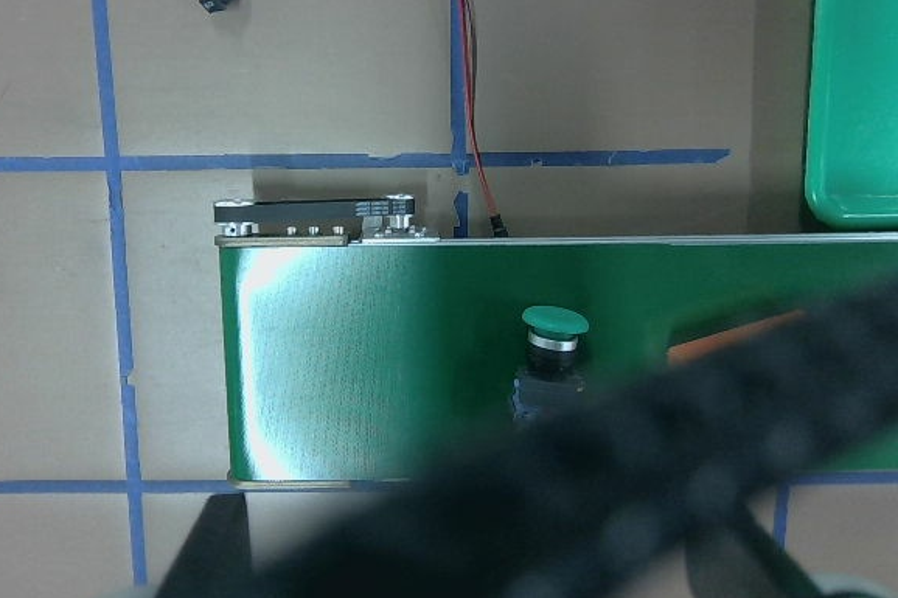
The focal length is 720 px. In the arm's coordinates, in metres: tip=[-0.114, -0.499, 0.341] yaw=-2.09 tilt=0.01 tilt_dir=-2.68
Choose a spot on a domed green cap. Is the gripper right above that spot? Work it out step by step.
Domed green cap: at (553, 322)
Going straight down, the gripper lands at: (458, 486)
Error right in the picture: about 0.074 m
Error up in the picture: about -0.018 m, ignoring height (the point only appears above the landing spot because of the viewpoint)
Picture right, in the arm's axes = (cos(yaw), sin(yaw)) = (cos(-2.09), sin(-2.09)) = (-0.496, -0.868)
Picture up, in the arm's axes = (-sin(yaw), cos(yaw)) = (0.868, -0.496)
Move = error right * picture right + error up * picture up = 0.074 * (-0.496, -0.868) + (-0.018) * (0.868, -0.496) = (-0.052, -0.055) m
New position = tip + move = (-0.114, -0.499) + (-0.052, -0.055) = (-0.166, -0.554) m
Distance to move = sqrt((-0.052)^2 + (-0.055)^2) = 0.076 m
Lined up (within 0.02 m)? 0.076 >= 0.02, so no
